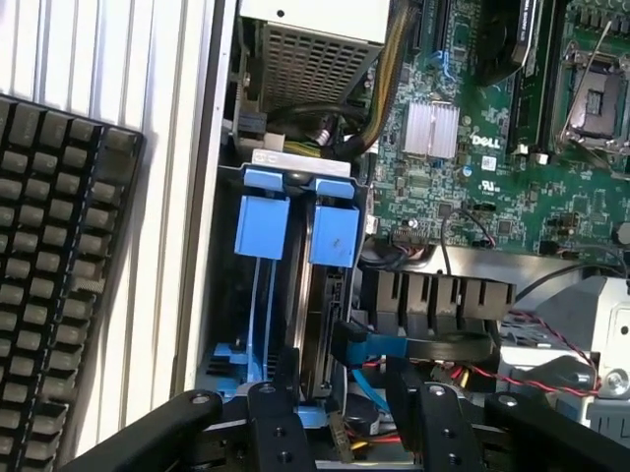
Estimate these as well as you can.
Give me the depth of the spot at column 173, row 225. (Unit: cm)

I'd say 32.1 centimetres.

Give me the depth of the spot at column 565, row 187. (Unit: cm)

I'd say 35.1 centimetres.

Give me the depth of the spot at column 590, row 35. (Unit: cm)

I'd say 34.6 centimetres.

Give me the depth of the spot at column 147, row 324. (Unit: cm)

I'd say 32.1 centimetres.

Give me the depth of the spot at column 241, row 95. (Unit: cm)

I'd say 18.4 centimetres.

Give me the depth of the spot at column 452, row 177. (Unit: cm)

I'd say 33.3 centimetres.

